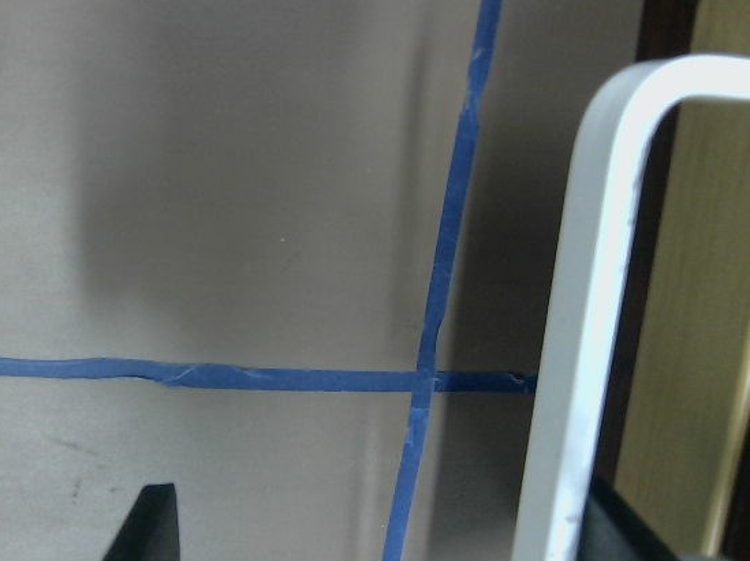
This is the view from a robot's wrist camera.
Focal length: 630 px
Input: What is the up/down distance the TCP must travel in the tool frame to align with the white handle located at column 600, row 348, in metres?
Output: up: 0.040
Input: Should the end effector go left or right so it's aligned with the white handle located at column 600, row 348?
Output: right
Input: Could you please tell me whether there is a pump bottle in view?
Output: No, there isn't.
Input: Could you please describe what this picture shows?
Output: A grey surface is marked with crossing lines of blue tape, with a curved white bar and a yellowish-brown panel on the right and dark gripper tips at the bottom edge.
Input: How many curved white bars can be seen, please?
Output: One curved white bar.
Input: Estimate the distance between the camera and the white handle located at column 600, row 348. Measure in metres. Leave out the unit.
Output: 0.148
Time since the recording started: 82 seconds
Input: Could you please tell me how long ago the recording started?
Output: 82 seconds ago.
